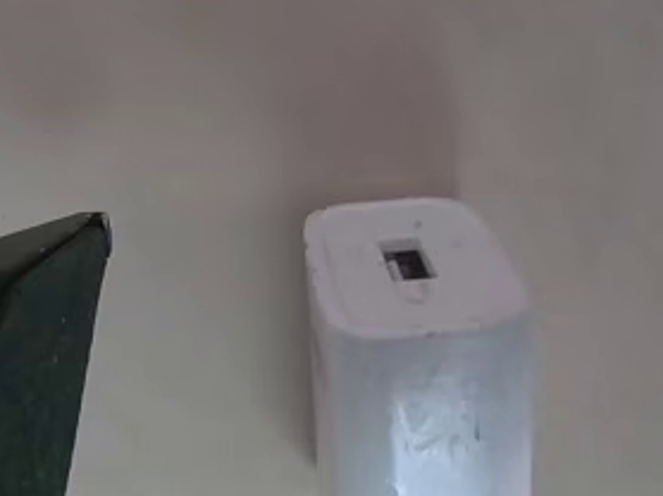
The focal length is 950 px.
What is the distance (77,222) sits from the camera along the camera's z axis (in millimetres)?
95

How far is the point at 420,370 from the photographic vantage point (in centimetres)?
10.5

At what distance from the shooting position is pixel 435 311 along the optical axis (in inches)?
4.22

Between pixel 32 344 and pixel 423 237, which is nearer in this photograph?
pixel 32 344

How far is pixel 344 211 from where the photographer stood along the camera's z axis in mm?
125

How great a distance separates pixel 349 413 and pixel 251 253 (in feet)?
0.10

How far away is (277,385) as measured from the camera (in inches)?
5.47

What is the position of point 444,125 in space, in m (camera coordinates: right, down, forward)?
(0.015, -0.017, 0.128)

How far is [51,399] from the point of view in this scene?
0.09m

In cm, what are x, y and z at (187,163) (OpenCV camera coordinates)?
(-1.9, -1.1, 12.5)

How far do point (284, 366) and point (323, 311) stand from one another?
0.100 feet

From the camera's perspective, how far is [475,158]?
0.13 metres

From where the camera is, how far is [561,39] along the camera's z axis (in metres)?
0.13

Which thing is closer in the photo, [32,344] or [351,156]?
[32,344]

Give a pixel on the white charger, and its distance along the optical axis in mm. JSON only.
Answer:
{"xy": [418, 463], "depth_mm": 109}
